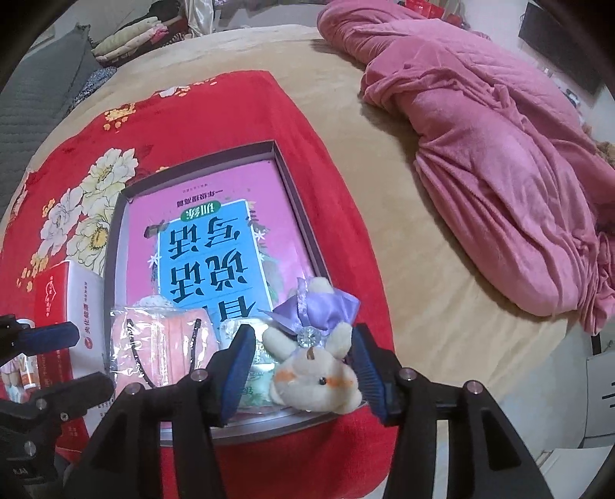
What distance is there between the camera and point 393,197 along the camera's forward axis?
0.284 metres

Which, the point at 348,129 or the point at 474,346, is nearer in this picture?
the point at 474,346

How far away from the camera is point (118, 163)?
295 mm

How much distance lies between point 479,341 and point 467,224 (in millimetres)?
141

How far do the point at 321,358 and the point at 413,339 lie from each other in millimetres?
122

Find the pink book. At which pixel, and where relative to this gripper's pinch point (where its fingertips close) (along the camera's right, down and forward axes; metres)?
(210, 245), offset (-0.102, -0.061, 0.107)

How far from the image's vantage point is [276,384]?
15.1 cm

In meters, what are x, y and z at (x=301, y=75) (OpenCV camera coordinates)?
(-0.010, -0.495, 0.454)

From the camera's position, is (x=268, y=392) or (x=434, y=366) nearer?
(x=268, y=392)

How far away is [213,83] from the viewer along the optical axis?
1.299ft

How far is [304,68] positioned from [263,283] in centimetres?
61.9

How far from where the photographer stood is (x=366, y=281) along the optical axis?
0.711 ft

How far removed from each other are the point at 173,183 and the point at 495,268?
42.3 centimetres

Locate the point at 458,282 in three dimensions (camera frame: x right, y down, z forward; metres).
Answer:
(0.184, 0.017, 0.240)

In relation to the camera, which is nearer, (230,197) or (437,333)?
(437,333)

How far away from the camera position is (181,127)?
0.329 metres

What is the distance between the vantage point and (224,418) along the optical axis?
0.065m

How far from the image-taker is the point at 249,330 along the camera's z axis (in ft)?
0.376
